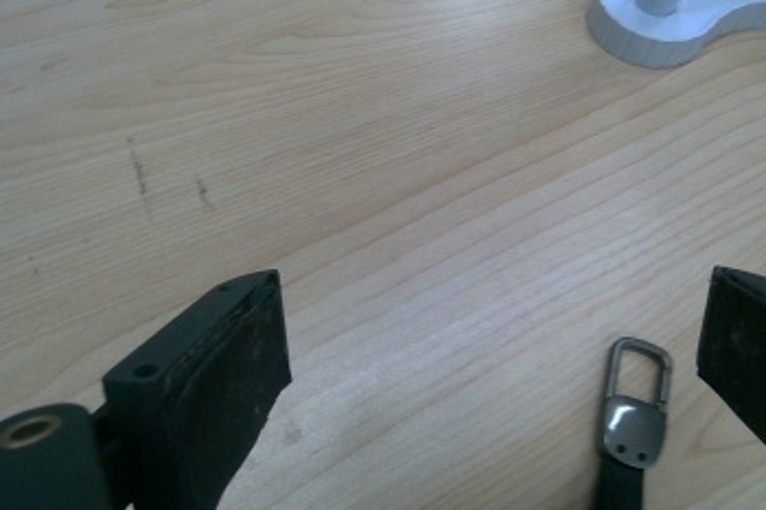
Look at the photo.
Q1. I'm curious how long the metal clip is. Use millimetres.
A1. 42

